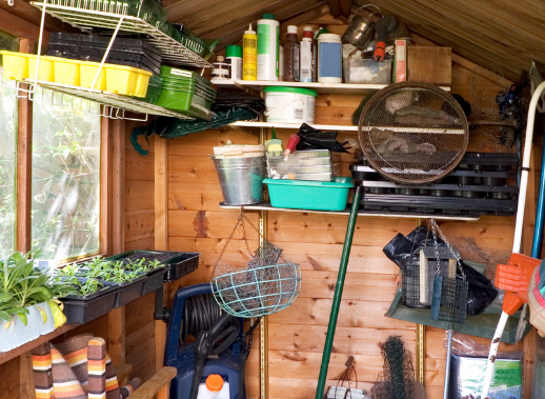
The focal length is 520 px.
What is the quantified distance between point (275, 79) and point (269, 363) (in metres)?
1.50

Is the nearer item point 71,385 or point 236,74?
point 71,385

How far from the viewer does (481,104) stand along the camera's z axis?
249cm

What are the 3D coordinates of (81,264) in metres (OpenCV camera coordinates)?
(-0.72, 0.25, 2.05)

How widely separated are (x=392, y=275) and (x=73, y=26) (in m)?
1.83

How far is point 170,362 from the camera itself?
94.5 inches

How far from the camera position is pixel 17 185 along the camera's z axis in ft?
5.94

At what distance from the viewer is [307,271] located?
2761 millimetres

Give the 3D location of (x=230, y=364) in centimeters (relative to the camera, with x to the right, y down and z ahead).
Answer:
(-19, 75, 242)

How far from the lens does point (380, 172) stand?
2.18 m

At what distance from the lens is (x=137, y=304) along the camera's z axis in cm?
263

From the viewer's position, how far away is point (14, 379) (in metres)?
1.79

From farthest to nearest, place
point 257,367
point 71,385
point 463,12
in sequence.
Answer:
1. point 257,367
2. point 463,12
3. point 71,385

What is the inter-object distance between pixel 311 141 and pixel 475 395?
1.39 m

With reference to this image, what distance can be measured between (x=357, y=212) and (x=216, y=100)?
86 centimetres

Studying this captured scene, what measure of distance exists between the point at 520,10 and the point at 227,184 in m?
1.40

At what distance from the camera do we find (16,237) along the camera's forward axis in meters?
1.81

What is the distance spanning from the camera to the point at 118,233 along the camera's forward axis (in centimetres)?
242

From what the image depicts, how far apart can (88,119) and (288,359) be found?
5.15 feet

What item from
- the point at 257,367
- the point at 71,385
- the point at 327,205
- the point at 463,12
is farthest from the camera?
the point at 257,367

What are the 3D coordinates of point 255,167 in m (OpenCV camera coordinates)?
(-0.08, -0.15, 2.45)

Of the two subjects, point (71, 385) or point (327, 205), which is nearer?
point (71, 385)

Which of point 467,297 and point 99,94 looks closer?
point 99,94
